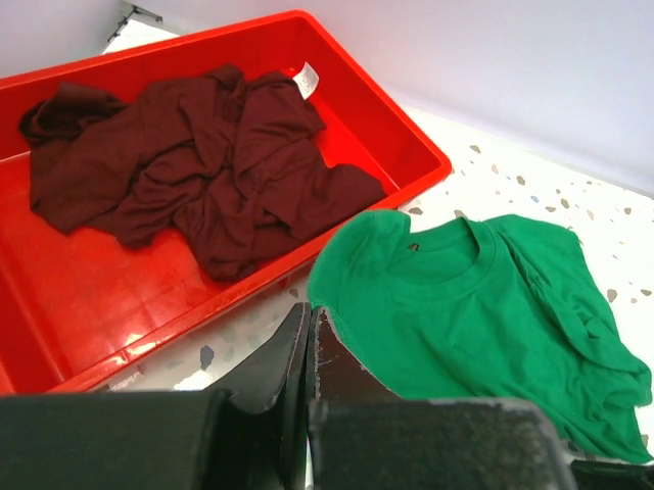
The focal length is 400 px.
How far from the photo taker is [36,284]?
34.9 centimetres

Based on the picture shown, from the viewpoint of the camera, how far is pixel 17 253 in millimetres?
357

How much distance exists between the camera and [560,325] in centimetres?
41.7

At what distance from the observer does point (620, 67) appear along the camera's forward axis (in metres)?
0.490

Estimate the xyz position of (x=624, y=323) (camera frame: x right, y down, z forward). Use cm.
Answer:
(35.9, 9.2, 48.5)

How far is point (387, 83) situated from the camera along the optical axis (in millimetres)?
575

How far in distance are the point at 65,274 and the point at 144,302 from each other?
0.076m

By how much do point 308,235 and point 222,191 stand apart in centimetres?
9.8

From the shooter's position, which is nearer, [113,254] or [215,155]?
[113,254]

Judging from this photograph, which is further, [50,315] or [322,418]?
[50,315]

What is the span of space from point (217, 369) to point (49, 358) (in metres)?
0.134

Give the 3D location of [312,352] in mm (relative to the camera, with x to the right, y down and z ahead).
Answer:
(-5, 26, 98)

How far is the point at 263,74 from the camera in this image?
0.519m

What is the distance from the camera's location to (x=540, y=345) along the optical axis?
1.329 ft

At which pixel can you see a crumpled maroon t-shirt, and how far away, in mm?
(205, 174), 403 mm

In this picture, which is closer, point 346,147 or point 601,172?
point 346,147

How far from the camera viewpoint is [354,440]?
0.031 metres

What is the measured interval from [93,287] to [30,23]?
0.304 metres
